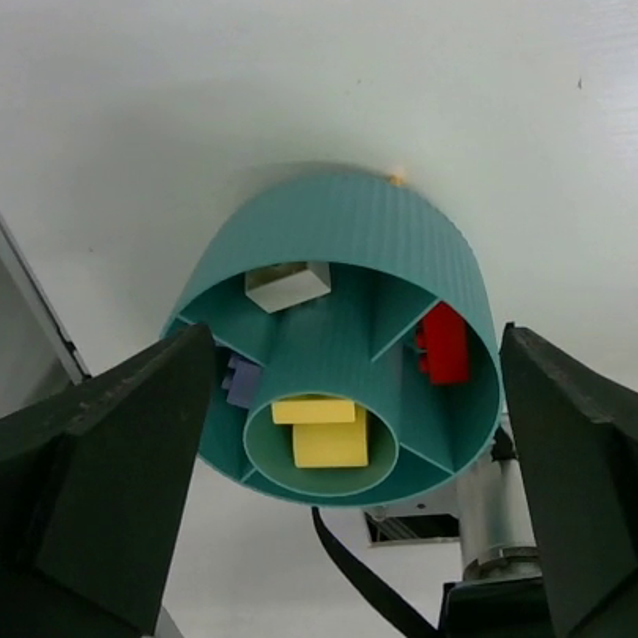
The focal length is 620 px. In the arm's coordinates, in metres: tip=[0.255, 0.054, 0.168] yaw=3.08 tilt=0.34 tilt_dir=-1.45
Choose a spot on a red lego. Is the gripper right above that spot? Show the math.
Red lego: at (441, 334)
Spot straight below the gripper: (389, 123)
Offset right in the picture ≈ 0.026 m
Offset up in the picture ≈ -0.082 m
Picture right, in the arm's axes = (cos(yaw), sin(yaw)) = (cos(3.08), sin(3.08)) = (-0.998, 0.062)
Picture up, in the arm's axes = (-sin(yaw), cos(yaw)) = (-0.062, -0.998)
Move = offset right × picture right + offset up × picture up = 0.026 × (-0.998, 0.062) + (-0.082) × (-0.062, -0.998) = (-0.021, 0.083) m
New position = tip + move = (0.255, 0.054) + (-0.021, 0.083) = (0.234, 0.137) m
Distance to move = √((-0.021)² + 0.083²) = 0.086 m
Lined up (within 0.02 m)? 0.086 ≥ 0.02, so no
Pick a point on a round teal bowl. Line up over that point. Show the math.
Round teal bowl: at (399, 259)
Spot straight below the gripper: (389, 123)
Offset right in the picture ≈ 0.008 m
Offset up in the picture ≈ -0.025 m
Picture right, in the arm's axes = (cos(yaw), sin(yaw)) = (cos(3.08), sin(3.08)) = (-0.998, 0.062)
Picture up, in the arm's axes = (-sin(yaw), cos(yaw)) = (-0.062, -0.998)
Move = offset right × picture right + offset up × picture up = 0.008 × (-0.998, 0.062) + (-0.025) × (-0.062, -0.998) = (-0.006, 0.025) m
New position = tip + move = (0.255, 0.054) + (-0.006, 0.025) = (0.249, 0.079) m
Distance to move = √((-0.006)² + 0.025²) = 0.026 m
Lined up before moving (within 0.02 m)? 0.026 ≥ 0.02, so no
